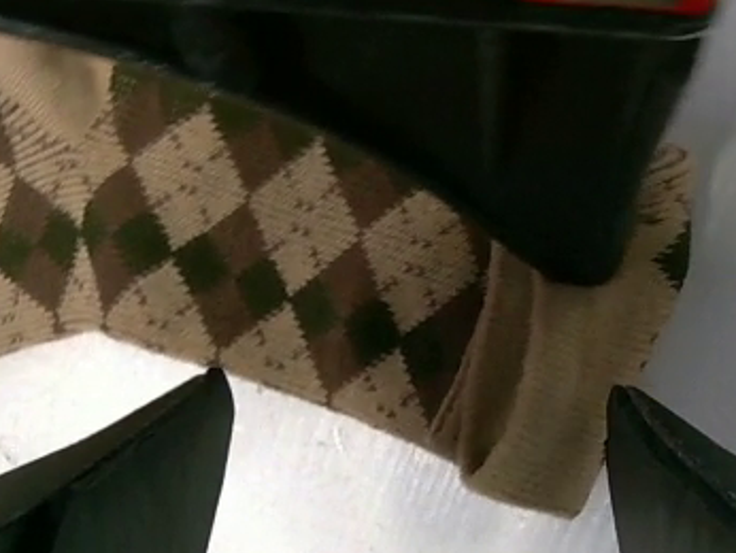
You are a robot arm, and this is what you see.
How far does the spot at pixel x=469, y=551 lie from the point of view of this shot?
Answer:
19.4 centimeters
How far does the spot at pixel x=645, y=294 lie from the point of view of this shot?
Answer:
15.8 centimeters
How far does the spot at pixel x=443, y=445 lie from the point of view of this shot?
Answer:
17.7 centimeters
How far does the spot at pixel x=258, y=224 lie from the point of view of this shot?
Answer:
19.5 centimeters
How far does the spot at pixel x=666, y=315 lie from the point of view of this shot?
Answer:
16.0 centimeters
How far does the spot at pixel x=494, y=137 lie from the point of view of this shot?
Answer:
12.8 centimeters
